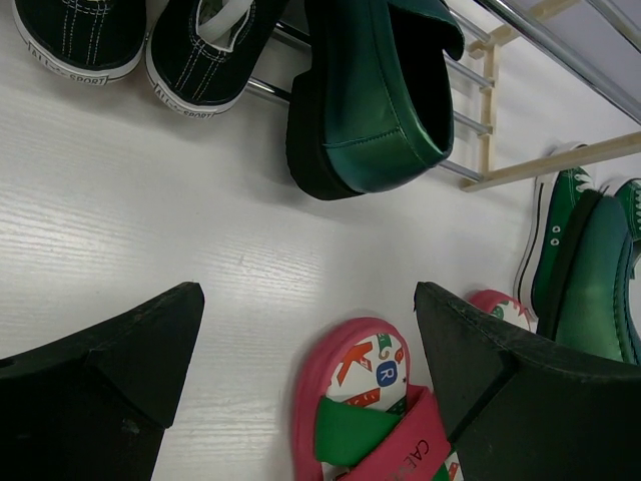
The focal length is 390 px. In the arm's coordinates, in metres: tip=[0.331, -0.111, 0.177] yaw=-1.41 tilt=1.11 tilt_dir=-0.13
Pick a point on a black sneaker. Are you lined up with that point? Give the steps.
Black sneaker: pixel (87, 40)
Going straight down, the gripper lands at: (201, 296)
Gap right in the image ≈ -0.083 m
Gap up in the image ≈ 0.127 m
Image right, in the arm's axes = (cos(yaw), sin(yaw)) = (cos(-1.41), sin(-1.41)) = (0.160, -0.987)
Image up, in the arm's axes = (-sin(yaw), cos(yaw)) = (0.987, 0.160)
Move = gap right * image right + gap up * image up = -0.083 * (0.160, -0.987) + 0.127 * (0.987, 0.160) = (0.112, 0.102) m
Goal = tip + move = (0.331, -0.111) + (0.112, 0.102) = (0.443, -0.009) m
Distance to move = sqrt(0.112^2 + 0.102^2) = 0.151 m
Lined up (within 0.02 m)? 0.151 >= 0.02, so no
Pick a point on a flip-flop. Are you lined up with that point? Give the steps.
Flip-flop: pixel (371, 423)
Going straight down, the gripper lands at: (201, 296)
Gap right in the image ≈ 0.117 m
Gap up in the image ≈ -0.097 m
Image right, in the arm's axes = (cos(yaw), sin(yaw)) = (cos(-1.41), sin(-1.41)) = (0.160, -0.987)
Image up, in the arm's axes = (-sin(yaw), cos(yaw)) = (0.987, 0.160)
Move = gap right * image right + gap up * image up = 0.117 * (0.160, -0.987) + (-0.097) * (0.987, 0.160) = (-0.077, -0.131) m
Goal = tip + move = (0.331, -0.111) + (-0.077, -0.131) = (0.254, -0.242) m
Distance to move = sqrt((-0.077)^2 + (-0.131)^2) = 0.152 m
Lined up (within 0.02 m)? 0.152 >= 0.02, so no
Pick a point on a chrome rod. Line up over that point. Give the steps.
Chrome rod: pixel (546, 40)
Going straight down, the gripper lands at: (201, 296)
Gap right in the image ≈ 0.133 m
Gap up in the image ≈ 0.135 m
Image right, in the arm's axes = (cos(yaw), sin(yaw)) = (cos(-1.41), sin(-1.41)) = (0.160, -0.987)
Image up, in the arm's axes = (-sin(yaw), cos(yaw)) = (0.987, 0.160)
Move = gap right * image right + gap up * image up = 0.133 * (0.160, -0.987) + 0.135 * (0.987, 0.160) = (0.155, -0.110) m
Goal = tip + move = (0.331, -0.111) + (0.155, -0.110) = (0.486, -0.221) m
Distance to move = sqrt(0.155^2 + (-0.110)^2) = 0.190 m
Lined up already (within 0.02 m)? 0.190 >= 0.02, so no
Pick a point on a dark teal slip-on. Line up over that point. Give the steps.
Dark teal slip-on: pixel (371, 124)
Going straight down, the gripper lands at: (201, 296)
Gap right in the image ≈ 0.073 m
Gap up in the image ≈ 0.104 m
Image right, in the arm's axes = (cos(yaw), sin(yaw)) = (cos(-1.41), sin(-1.41)) = (0.160, -0.987)
Image up, in the arm's axes = (-sin(yaw), cos(yaw)) = (0.987, 0.160)
Move = gap right * image right + gap up * image up = 0.073 * (0.160, -0.987) + 0.104 * (0.987, 0.160) = (0.114, -0.055) m
Goal = tip + move = (0.331, -0.111) + (0.114, -0.055) = (0.445, -0.166) m
Distance to move = sqrt(0.114^2 + (-0.055)^2) = 0.127 m
Lined up already (within 0.02 m)? 0.127 >= 0.02, so no
